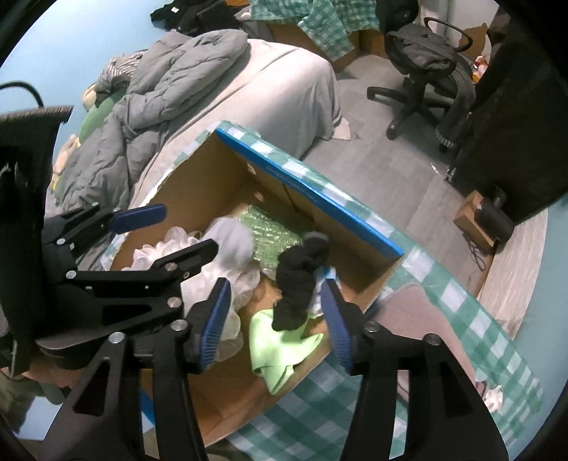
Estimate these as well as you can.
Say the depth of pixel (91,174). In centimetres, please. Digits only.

56.6

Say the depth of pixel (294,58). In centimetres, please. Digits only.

74.3

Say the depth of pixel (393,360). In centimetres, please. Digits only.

5.6

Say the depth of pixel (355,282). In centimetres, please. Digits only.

23.8

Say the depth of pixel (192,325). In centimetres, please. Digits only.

7.9

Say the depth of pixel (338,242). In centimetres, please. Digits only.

24.5

